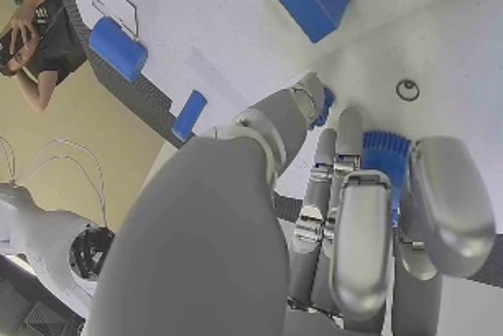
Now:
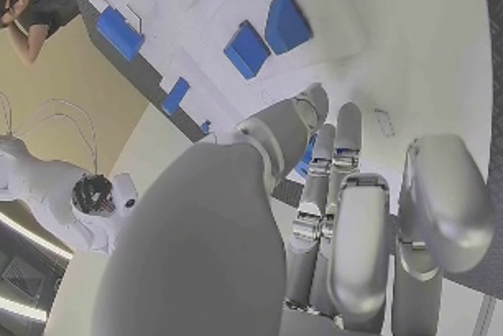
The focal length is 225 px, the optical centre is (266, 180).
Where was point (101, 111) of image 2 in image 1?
[115, 154]
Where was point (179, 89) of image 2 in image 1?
[193, 107]
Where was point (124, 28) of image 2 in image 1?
[121, 40]
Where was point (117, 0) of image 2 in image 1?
out of view
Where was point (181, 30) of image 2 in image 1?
[191, 18]
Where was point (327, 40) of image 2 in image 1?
out of view
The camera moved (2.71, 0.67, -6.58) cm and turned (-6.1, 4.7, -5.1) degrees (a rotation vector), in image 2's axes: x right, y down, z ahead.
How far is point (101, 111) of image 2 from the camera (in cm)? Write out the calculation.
Same point in image 1: (115, 154)
Lens distortion: too large to triangulate
Depth by eye ≈ 136.3 cm
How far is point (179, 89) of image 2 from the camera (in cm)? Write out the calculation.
Same point in image 1: (193, 107)
Lens distortion: too large to triangulate
Depth by eye ≈ 24.3 cm
